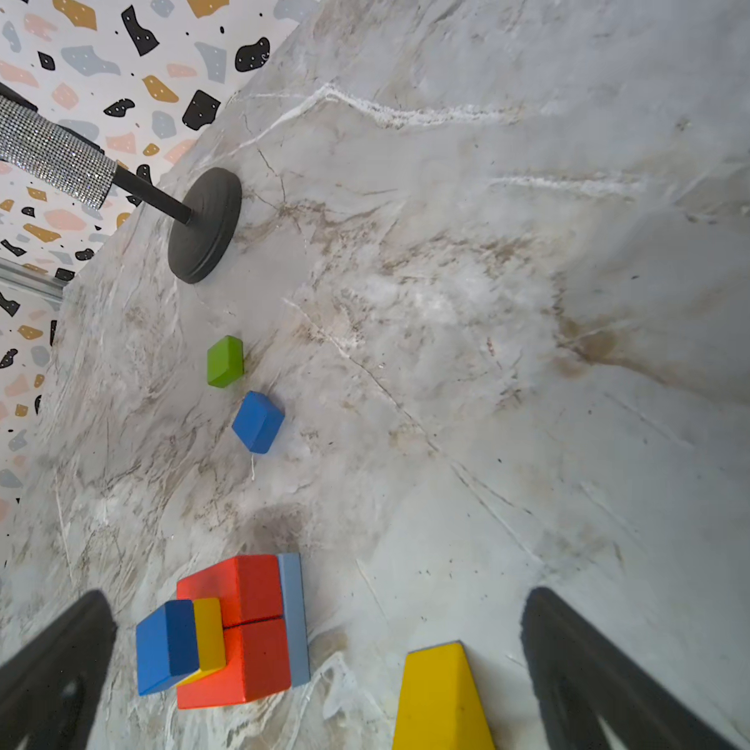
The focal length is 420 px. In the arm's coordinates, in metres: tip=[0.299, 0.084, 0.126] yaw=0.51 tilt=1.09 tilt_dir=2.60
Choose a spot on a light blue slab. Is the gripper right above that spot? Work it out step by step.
Light blue slab: pixel (297, 617)
Going straight down, the gripper lands at: (503, 592)
Offset right in the picture ≈ -0.113 m
Offset up in the picture ≈ -0.014 m
Picture right, in the arm's axes = (cos(yaw), sin(yaw)) = (cos(0.51), sin(0.51)) = (0.873, 0.488)
Picture up, in the arm's axes = (-sin(yaw), cos(yaw)) = (-0.488, 0.873)
Move = offset right × picture right + offset up × picture up = -0.113 × (0.873, 0.488) + (-0.014) × (-0.488, 0.873) = (-0.092, -0.067) m
Target = tip + move = (0.299, 0.084) + (-0.092, -0.067) = (0.207, 0.017) m
Length of the move = √((-0.092)² + (-0.067)²) = 0.114 m
Lined up (within 0.02 m)? 0.114 ≥ 0.02, so no
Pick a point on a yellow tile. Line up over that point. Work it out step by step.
Yellow tile: pixel (209, 633)
Going straight down, the gripper lands at: (503, 592)
Offset right in the picture ≈ -0.127 m
Offset up in the picture ≈ -0.018 m
Picture right, in the arm's axes = (cos(yaw), sin(yaw)) = (cos(0.51), sin(0.51)) = (0.873, 0.488)
Picture up, in the arm's axes = (-sin(yaw), cos(yaw)) = (-0.488, 0.873)
Move = offset right × picture right + offset up × picture up = -0.127 × (0.873, 0.488) + (-0.018) × (-0.488, 0.873) = (-0.102, -0.078) m
Target = tip + move = (0.299, 0.084) + (-0.102, -0.078) = (0.197, 0.006) m
Length of the move = √((-0.102)² + (-0.078)²) = 0.128 m
Lined up before moving (within 0.02 m)? 0.128 ≥ 0.02, so no
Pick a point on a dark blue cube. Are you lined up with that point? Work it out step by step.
Dark blue cube: pixel (165, 645)
Going straight down, the gripper lands at: (503, 592)
Offset right in the picture ≈ -0.129 m
Offset up in the picture ≈ -0.021 m
Picture right, in the arm's axes = (cos(yaw), sin(yaw)) = (cos(0.51), sin(0.51)) = (0.873, 0.488)
Picture up, in the arm's axes = (-sin(yaw), cos(yaw)) = (-0.488, 0.873)
Move = offset right × picture right + offset up × picture up = -0.129 × (0.873, 0.488) + (-0.021) × (-0.488, 0.873) = (-0.102, -0.081) m
Target = tip + move = (0.299, 0.084) + (-0.102, -0.081) = (0.197, 0.003) m
Length of the move = √((-0.102)² + (-0.081)²) = 0.130 m
Lined up (within 0.02 m)? 0.130 ≥ 0.02, so no
